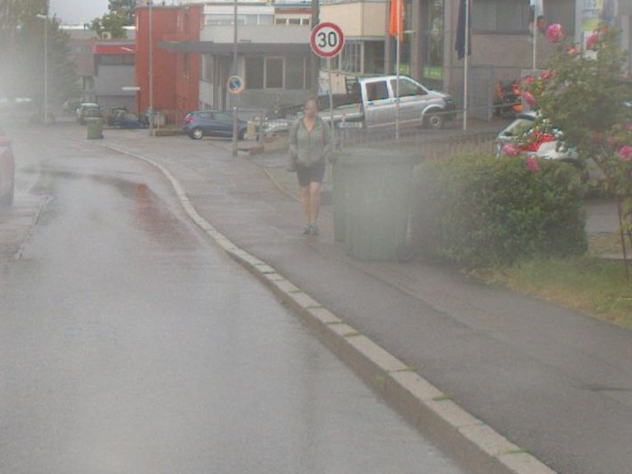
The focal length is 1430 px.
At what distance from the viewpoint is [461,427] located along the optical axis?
710 centimetres

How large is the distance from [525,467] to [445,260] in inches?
338

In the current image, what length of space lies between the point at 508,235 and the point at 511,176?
0.52 m

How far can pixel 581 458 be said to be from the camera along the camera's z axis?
249 inches

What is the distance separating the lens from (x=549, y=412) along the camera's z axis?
23.7ft

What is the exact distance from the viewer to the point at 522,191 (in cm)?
1371

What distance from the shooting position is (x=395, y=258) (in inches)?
577

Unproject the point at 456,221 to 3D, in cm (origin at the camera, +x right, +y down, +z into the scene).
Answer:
(135, -15, 1429)

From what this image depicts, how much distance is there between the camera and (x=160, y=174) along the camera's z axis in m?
36.4

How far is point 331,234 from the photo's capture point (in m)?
18.2

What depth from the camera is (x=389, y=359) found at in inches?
344

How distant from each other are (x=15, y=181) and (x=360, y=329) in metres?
14.9

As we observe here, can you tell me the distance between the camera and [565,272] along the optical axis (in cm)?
1258

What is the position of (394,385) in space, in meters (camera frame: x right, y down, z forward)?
(0.43, 0.81, 8.46)

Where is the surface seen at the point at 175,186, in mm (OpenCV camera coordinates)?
(-3009, -1031, 30721)

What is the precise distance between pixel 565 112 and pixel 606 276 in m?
1.34

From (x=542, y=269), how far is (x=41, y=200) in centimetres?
1482
